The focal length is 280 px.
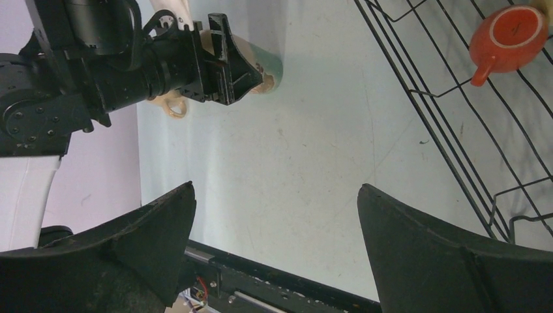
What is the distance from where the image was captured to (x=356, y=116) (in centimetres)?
43.3

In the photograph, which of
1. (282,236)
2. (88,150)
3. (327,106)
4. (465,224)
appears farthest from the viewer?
(88,150)

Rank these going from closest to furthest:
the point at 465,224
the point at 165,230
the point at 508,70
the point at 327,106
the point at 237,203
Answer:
the point at 165,230 < the point at 508,70 < the point at 465,224 < the point at 327,106 < the point at 237,203

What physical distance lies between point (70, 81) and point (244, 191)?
1.275 feet

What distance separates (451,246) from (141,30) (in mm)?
279

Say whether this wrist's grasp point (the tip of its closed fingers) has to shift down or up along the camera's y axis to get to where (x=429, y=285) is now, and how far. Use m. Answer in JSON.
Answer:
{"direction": "down", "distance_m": 0.020}

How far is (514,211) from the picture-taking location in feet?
1.088

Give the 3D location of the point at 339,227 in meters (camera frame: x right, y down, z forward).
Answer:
(0.100, 0.118, 0.465)

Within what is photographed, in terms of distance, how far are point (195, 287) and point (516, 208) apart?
0.657 metres

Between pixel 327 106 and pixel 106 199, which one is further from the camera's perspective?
pixel 106 199

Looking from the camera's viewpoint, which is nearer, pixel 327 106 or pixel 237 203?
pixel 327 106

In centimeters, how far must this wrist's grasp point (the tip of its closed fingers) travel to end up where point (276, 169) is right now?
38.0

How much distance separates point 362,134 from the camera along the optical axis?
43.0 centimetres

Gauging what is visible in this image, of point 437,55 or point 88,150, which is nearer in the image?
point 437,55

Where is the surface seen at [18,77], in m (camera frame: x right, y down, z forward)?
(-0.203, -0.062, 0.217)

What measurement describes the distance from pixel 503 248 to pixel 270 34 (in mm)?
513

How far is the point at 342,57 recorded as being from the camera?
439 mm

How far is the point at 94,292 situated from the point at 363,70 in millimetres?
426

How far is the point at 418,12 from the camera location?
370 millimetres

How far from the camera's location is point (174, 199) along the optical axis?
11.7 centimetres

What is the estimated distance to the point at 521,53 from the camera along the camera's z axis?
0.268 m

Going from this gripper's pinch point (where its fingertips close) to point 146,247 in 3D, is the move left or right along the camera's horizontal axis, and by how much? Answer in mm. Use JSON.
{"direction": "left", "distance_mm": 42}

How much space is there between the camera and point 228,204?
612 millimetres

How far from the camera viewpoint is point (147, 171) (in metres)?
0.793

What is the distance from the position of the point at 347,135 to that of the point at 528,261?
40.4 centimetres

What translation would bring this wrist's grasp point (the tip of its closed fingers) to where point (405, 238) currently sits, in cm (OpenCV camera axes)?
(4.4, 1.0, -5.6)

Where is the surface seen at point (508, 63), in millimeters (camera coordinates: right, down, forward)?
(233, -95, 283)
